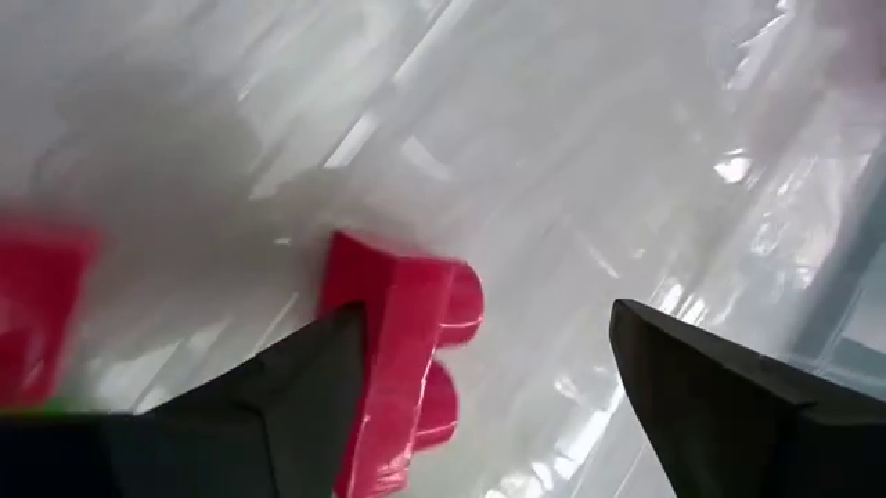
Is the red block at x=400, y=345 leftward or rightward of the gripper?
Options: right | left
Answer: left
